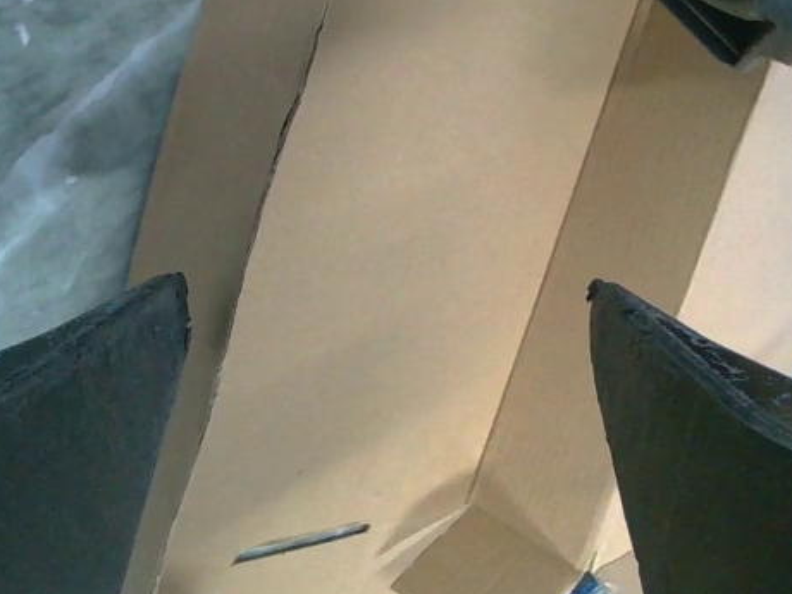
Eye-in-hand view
how far is the hand from the box at (462,140) at the finger tips
1: 0.057 m
2: 0.119 m
3: 0.527 m
4: 0.250 m

2

